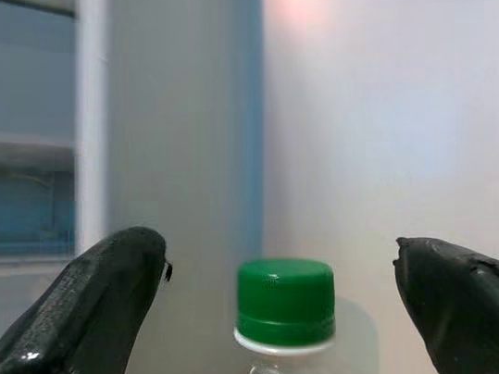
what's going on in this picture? the top of a clear bottle with a green cap sits between two black gripper fingers, in front of a pale, plain surface.
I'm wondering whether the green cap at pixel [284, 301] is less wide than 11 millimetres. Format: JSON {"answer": false}
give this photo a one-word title bottle
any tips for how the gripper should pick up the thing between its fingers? close both fingers gently around the cap or neck, without squeezing too hard.
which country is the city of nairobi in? kenya
